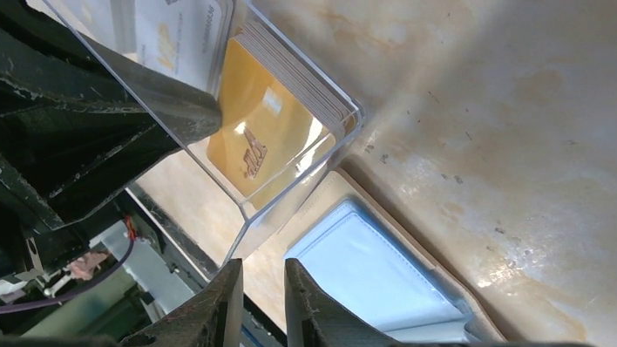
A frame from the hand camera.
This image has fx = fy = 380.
**Question:** How far is the yellow credit card beyond where the jaws currently end, along the gripper axis? Tell me briefly.
**Answer:** About 1.5 in.

